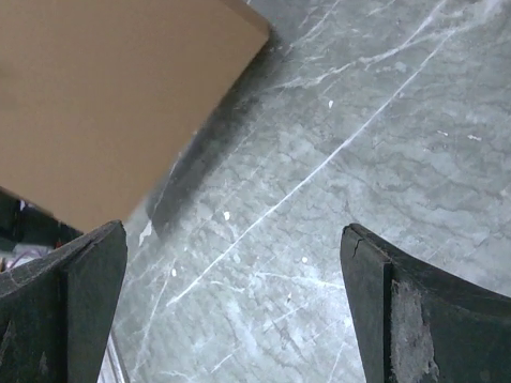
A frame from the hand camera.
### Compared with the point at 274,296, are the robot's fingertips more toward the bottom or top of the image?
top

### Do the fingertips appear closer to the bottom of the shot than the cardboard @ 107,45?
yes

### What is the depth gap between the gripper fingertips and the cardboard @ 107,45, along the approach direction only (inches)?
approximately 7.6 inches

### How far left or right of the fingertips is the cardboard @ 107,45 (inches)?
4.1 inches left

